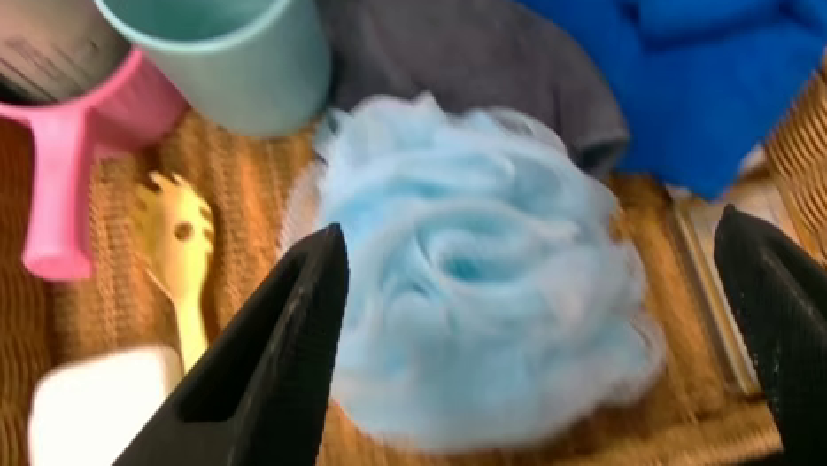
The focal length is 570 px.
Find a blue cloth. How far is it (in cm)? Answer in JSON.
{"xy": [498, 339], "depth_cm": 18.0}
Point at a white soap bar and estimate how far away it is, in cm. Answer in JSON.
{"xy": [100, 396], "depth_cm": 24.1}
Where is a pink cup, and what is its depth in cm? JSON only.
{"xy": [115, 121], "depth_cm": 26.3}
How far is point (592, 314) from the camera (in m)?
0.195
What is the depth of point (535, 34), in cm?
27.7
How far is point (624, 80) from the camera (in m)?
0.266
